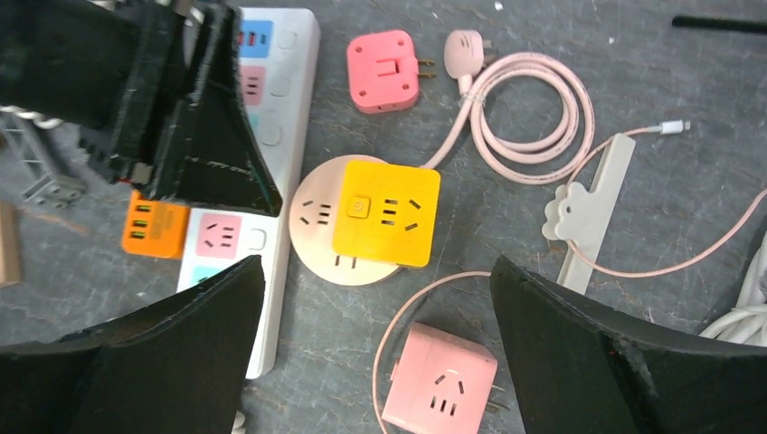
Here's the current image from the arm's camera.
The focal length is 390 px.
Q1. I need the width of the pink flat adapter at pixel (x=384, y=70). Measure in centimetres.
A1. roughly 6 centimetres

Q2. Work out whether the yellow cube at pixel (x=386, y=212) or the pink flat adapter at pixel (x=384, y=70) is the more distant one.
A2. the pink flat adapter

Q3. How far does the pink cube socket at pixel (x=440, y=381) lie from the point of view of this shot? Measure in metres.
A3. roughly 0.24 metres

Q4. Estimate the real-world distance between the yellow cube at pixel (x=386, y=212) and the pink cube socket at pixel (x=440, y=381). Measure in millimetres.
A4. roughly 111 millimetres

